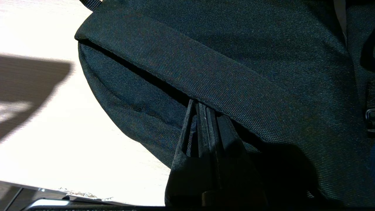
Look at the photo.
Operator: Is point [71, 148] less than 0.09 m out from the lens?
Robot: no
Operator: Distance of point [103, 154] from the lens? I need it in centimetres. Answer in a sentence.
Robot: From where the picture was taken, point [103, 154] is about 19.8 cm away.
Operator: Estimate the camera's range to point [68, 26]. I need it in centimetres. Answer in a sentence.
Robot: The depth of point [68, 26] is 31.7 cm.
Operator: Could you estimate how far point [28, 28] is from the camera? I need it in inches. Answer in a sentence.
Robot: Point [28, 28] lies at roughly 12.2 in from the camera.
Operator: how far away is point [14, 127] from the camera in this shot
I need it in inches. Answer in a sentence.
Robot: Along the camera's viewing axis, point [14, 127] is 8.4 in out.
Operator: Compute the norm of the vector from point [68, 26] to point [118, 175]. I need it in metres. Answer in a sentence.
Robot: From point [68, 26] to point [118, 175] it is 0.275 m.
